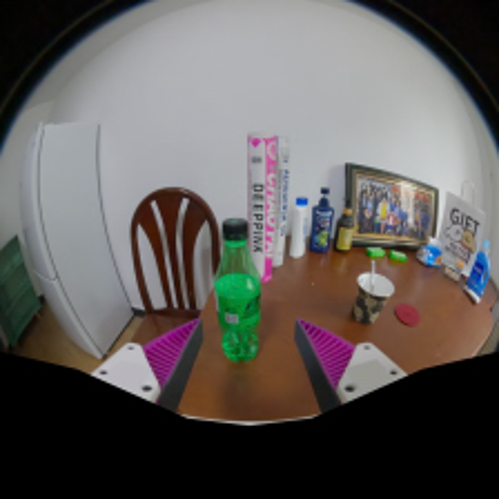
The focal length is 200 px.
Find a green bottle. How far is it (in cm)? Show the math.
Position in the image: (237, 284)
Edges: (214, 289), (259, 289)
Size in pixels = 259 - 214 = 45 px
Actual size ~ 5.7 cm
Distance = focal length * actual size / size in pixels = 200 * 5.7 / 45 = 25.3 cm
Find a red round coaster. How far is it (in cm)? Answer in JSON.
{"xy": [404, 312], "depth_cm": 37.1}
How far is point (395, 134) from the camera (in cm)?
60.0
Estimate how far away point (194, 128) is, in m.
0.732
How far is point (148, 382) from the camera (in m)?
0.064
